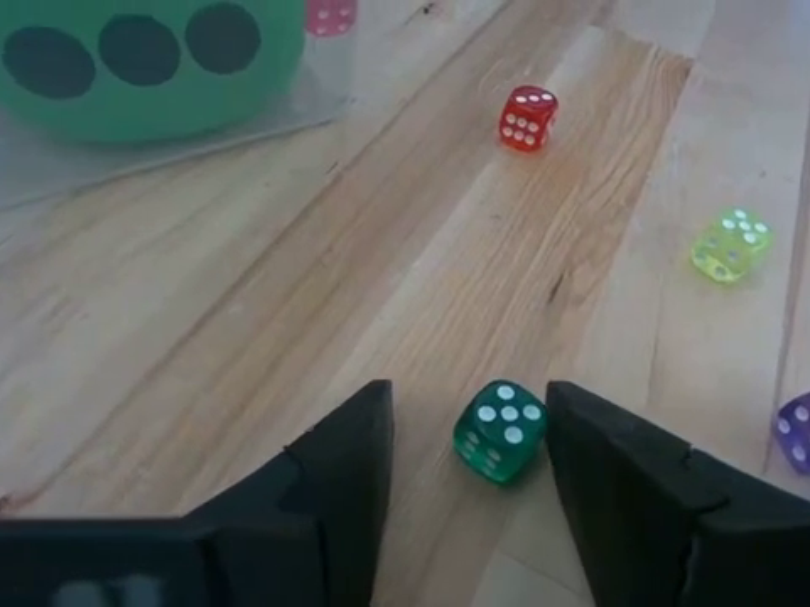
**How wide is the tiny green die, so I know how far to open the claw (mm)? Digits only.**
15

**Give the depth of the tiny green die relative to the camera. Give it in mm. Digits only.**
100

